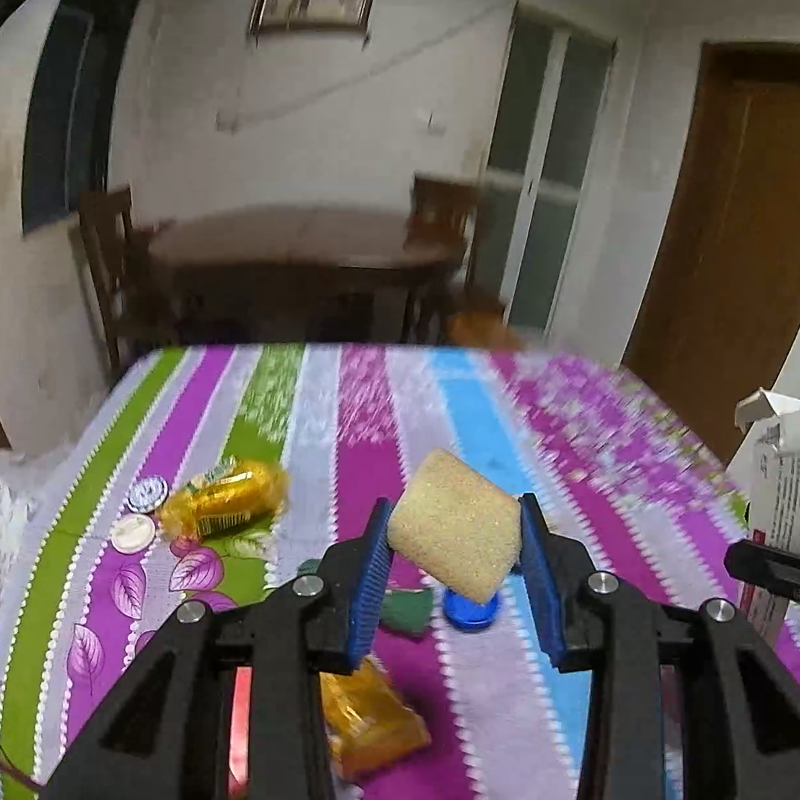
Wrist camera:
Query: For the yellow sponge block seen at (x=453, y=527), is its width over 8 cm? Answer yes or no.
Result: no
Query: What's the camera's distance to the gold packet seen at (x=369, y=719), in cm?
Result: 13.9
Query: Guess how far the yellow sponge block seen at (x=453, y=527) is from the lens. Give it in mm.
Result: 104
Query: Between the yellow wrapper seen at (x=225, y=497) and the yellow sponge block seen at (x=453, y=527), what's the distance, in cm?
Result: 21.1
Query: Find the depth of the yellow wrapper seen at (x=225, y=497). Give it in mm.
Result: 240
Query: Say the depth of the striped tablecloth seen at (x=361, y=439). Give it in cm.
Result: 36.7
